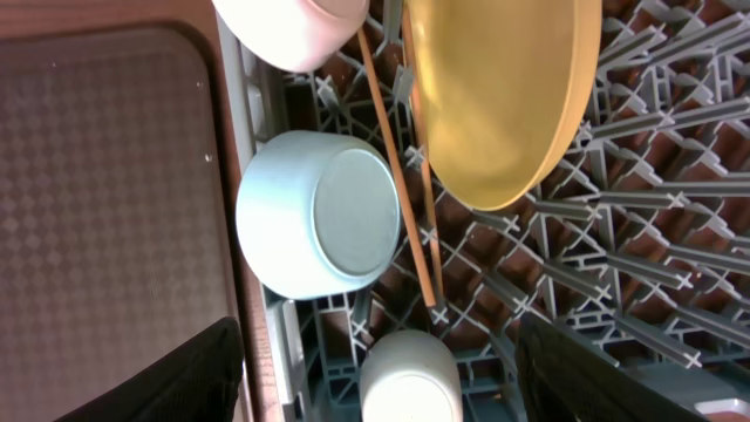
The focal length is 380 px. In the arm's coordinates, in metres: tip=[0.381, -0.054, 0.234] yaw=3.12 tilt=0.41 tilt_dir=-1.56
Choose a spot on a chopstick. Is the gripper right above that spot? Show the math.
Chopstick: at (413, 232)
Spot straight below the gripper: (375, 258)
Error right in the picture ≈ 0.024 m
Error up in the picture ≈ 0.017 m
Picture right, in the arm's axes = (cos(yaw), sin(yaw)) = (cos(3.12), sin(3.12)) = (-1.000, 0.022)
Picture up, in the arm's axes = (-sin(yaw), cos(yaw)) = (-0.022, -1.000)
Move = error right × picture right + error up × picture up = 0.024 × (-1.000, 0.022) + 0.017 × (-0.022, -1.000) = (-0.024, -0.016) m
New position = tip + move = (0.381, -0.054) + (-0.024, -0.016) = (0.357, -0.070) m
Distance to move = √((-0.024)² + (-0.016)²) = 0.029 m
Lined up (within 0.02 m)? 0.029 ≥ 0.02, so no
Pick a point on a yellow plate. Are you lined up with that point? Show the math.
Yellow plate: at (509, 50)
Spot straight below the gripper: (375, 258)
Error right in the picture ≈ 0.072 m
Error up in the picture ≈ 0.120 m
Picture right, in the arm's axes = (cos(yaw), sin(yaw)) = (cos(3.12), sin(3.12)) = (-1.000, 0.022)
Picture up, in the arm's axes = (-sin(yaw), cos(yaw)) = (-0.022, -1.000)
Move = error right × picture right + error up × picture up = 0.072 × (-1.000, 0.022) + 0.120 × (-0.022, -1.000) = (-0.075, -0.118) m
New position = tip + move = (0.381, -0.054) + (-0.075, -0.118) = (0.306, -0.172) m
Distance to move = √((-0.075)² + (-0.118)²) = 0.140 m
Lined up (within 0.02 m)? 0.140 ≥ 0.02, so no
